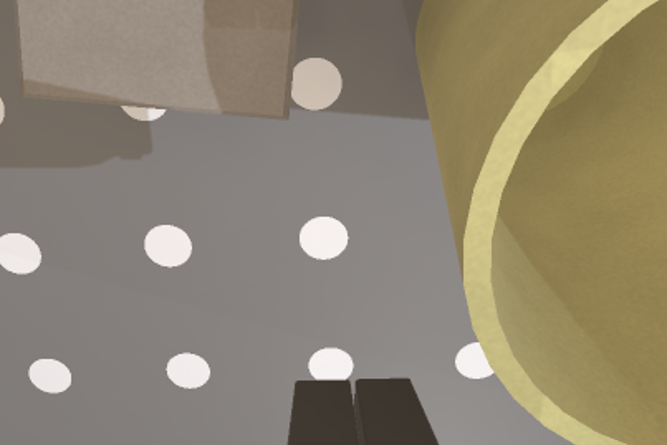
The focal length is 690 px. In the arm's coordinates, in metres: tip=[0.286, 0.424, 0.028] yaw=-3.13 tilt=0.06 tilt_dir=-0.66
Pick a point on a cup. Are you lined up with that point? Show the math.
Cup: pixel (595, 176)
Where the gripper would land: (330, 173)
Gap right in the image ≈ 0.055 m
Gap up in the image ≈ 0.014 m
Image right, in the arm's axes = (cos(yaw), sin(yaw)) = (cos(-3.13), sin(-3.13)) = (-1.000, -0.012)
Image up, in the arm's axes = (-sin(yaw), cos(yaw)) = (0.012, -1.000)
Move = gap right · image right + gap up · image up = 0.055 · (-1.000, -0.012) + 0.014 · (0.012, -1.000) = (-0.055, -0.015) m
New position = tip + move = (0.286, 0.424) + (-0.055, -0.015) = (0.231, 0.409) m
Length of the move = √((-0.055)² + (-0.015)²) = 0.057 m
Lined up (within 0.02 m)? 0.057 ≥ 0.02, so no
